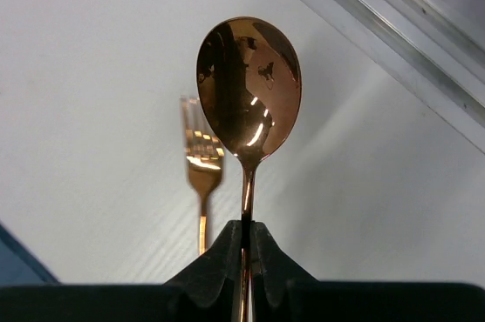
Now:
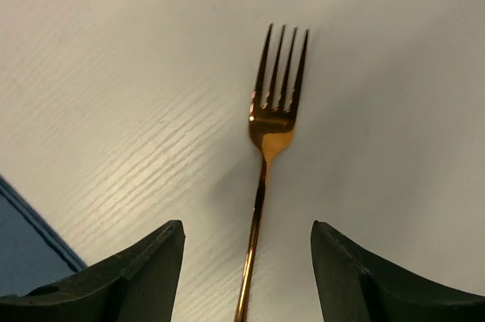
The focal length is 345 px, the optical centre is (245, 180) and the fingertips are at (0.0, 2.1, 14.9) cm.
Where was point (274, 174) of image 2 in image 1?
[211, 206]
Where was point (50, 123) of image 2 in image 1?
[47, 192]
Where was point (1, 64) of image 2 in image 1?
[10, 155]
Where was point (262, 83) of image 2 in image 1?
[191, 141]
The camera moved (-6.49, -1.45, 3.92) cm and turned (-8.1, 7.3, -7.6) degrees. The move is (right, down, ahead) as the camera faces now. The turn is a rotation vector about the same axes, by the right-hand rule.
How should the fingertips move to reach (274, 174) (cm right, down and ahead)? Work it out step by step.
Match in image 1: (211, 206)
Lens distortion: small
Without the rotation = (211, 206) rotated by (8.1, -7.3, 7.6) degrees = (166, 149)
Disparity in x = 166 - 274 = -108 px
Pixels from centre = 166 - 245 = -79 px
Depth = (focal length * move right - pixels from centre * move ahead) / disparity = (345 * (-6.49) - (-79) * 3.92) / (-108) = (-2239.05 - (-309.68)) / (-108) = -1929.37 / (-108) = 17.9 cm
Right of the camera = (x - centre x) * depth / focal length = (274 - 245) * 17.9 / 345 = 1.5 cm
Down from the camera = (y - centre y) * depth / focal length = (174 - 180) * 17.9 / 345 = -0.3 cm
From the fingertips = (right, down, depth) - fingertips = (1.5, -0.3, 17.9) - (0.0, 2.1, 14.9) = (1.5, -2.4, 3.0) cm
Between the fingers? no
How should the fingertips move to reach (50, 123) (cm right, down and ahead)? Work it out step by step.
Match in image 1: (47, 192)
Lens distortion: small
Without the rotation = (47, 192) rotated by (8.1, -7.3, 7.6) degrees = (-15, 110)
Disparity in x = -15 - 50 = -65 px
Pixels from centre = -15 - 245 = -260 px
Depth = (focal length * move right - pixels from centre * move ahead) / disparity = (345 * (-6.49) - (-260) * 3.92) / (-65) = (-2239.05 - (-1019.2)) / (-65) = -1219.85 / (-65) = 18.8 cm
Right of the camera ≈ -10.8 cm
Down from the camera ≈ -3.2 cm
From the fingertips = (right, down, depth) - fingertips = (-10.8, -3.2, 18.8) - (0.0, 2.1, 14.9) = (-10.8, -5.3, 3.9) cm
Between the fingers? no
